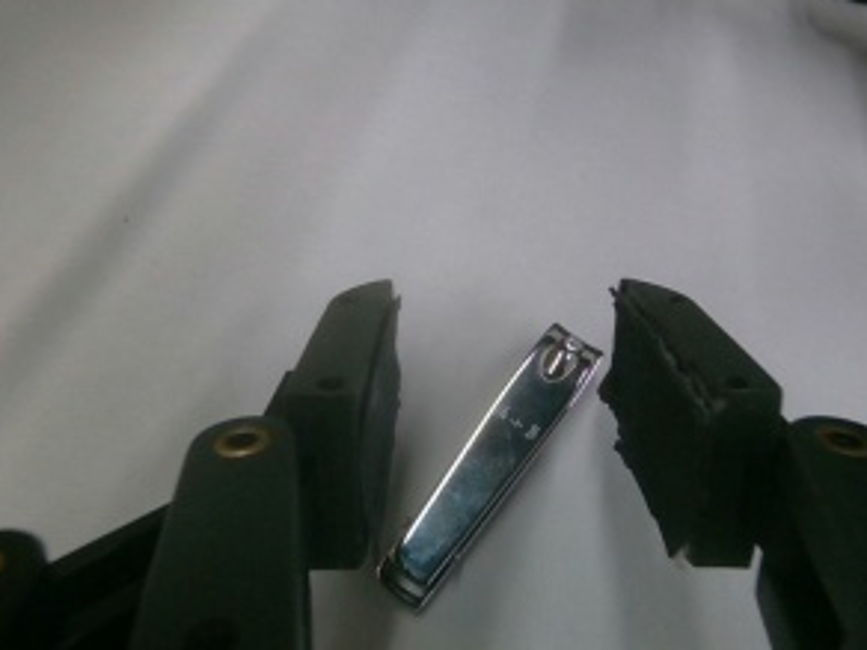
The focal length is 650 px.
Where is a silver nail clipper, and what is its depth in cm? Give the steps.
Pixel: (497, 464)
Endpoints: (397, 594), (580, 338)
Span in the image = sqrt((580 - 397)^2 + (594 - 338)^2) = 315 px
Physical span ≈ 5.7 cm
Distance from the camera = focal length * physical span / span in the image = 650 * 5.7 / 315 = 11.8 cm
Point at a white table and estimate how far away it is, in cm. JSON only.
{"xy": [182, 161], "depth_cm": 14.8}
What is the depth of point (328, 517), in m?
0.072
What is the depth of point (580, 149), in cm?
17.8
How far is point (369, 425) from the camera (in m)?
0.076
